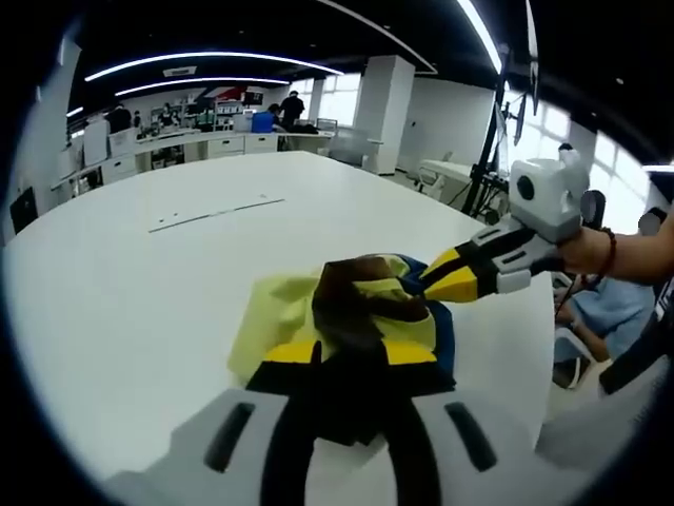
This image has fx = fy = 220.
Input: Pick the nearer of pixel (274, 79) and the thin pale strip seen at (218, 213).
Output: the thin pale strip seen at (218, 213)
Input: Pick the nearer of pixel (408, 196) and pixel (274, 148).
Output: pixel (408, 196)
Input: Pick the nearer of pixel (291, 217) and pixel (288, 318).
Output: pixel (288, 318)
